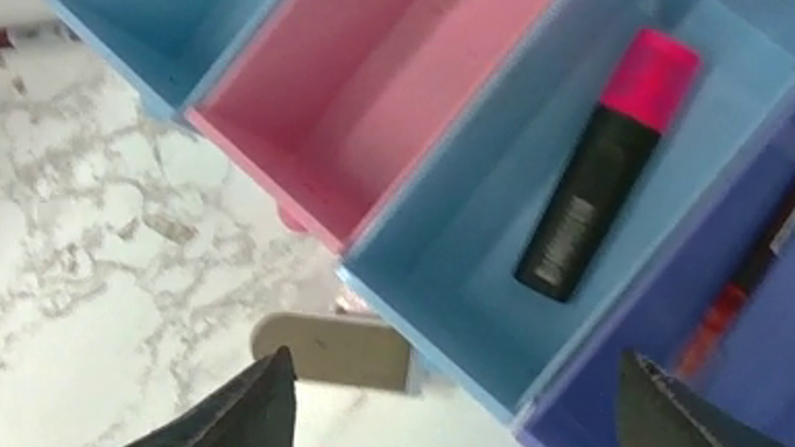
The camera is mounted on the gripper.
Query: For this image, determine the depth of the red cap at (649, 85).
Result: about 295 mm
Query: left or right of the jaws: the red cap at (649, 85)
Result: right
